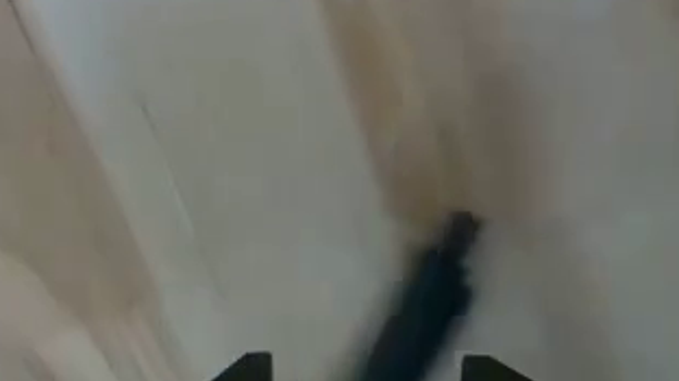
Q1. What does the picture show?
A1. A blurry view of a long dark object against a pale, wood-like surface with tan streaks, with two black gripper tips at the bottom edge.

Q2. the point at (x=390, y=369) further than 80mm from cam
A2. yes

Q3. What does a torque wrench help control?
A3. How tightly a bolt is fastened

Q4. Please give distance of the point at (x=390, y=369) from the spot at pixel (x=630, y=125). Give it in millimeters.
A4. 66

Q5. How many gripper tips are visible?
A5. Two gripper tips are visible.

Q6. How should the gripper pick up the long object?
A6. Line the jaws up across its narrow width and close them gently around its middle.

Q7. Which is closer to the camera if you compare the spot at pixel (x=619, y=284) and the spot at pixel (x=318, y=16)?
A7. spot at pixel (x=318, y=16)

